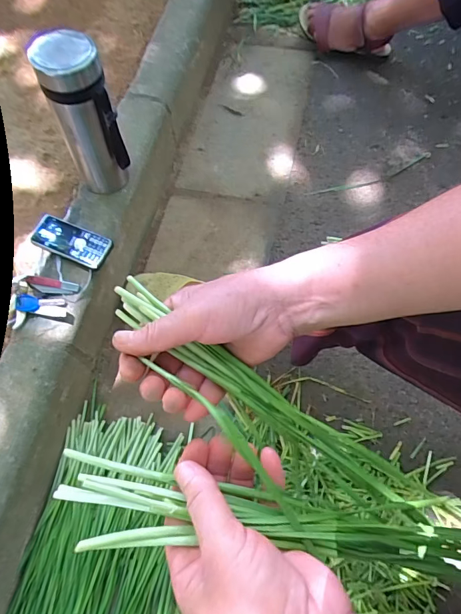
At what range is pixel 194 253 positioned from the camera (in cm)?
82.1

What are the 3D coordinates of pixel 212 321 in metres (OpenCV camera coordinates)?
(-0.012, 0.010, 0.278)

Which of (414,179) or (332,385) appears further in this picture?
(414,179)

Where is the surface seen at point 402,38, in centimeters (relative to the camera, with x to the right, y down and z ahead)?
(41.7, -65.3, 99.9)

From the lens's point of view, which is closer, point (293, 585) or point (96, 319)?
point (293, 585)

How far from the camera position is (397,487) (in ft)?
2.024

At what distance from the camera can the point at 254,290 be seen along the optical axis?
28.1 centimetres

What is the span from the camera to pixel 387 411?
67.1 centimetres

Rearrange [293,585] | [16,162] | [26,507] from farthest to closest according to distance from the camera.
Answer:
[16,162], [26,507], [293,585]

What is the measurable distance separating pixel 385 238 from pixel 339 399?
0.453 m

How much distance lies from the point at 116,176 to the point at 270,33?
707mm

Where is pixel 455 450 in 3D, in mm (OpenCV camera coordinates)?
(351, 224, 641)

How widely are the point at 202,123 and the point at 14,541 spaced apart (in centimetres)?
88.8

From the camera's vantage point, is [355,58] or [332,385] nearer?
[332,385]

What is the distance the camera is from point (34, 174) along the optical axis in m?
0.820

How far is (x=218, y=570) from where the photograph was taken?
201 mm

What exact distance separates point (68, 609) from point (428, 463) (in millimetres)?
559

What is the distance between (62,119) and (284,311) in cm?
47.4

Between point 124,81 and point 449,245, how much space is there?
91.4 cm

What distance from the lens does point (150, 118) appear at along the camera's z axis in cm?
79.3

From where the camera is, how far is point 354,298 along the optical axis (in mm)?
284

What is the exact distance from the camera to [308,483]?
0.922ft

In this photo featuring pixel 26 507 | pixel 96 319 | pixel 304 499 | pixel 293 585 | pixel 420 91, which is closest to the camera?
pixel 293 585
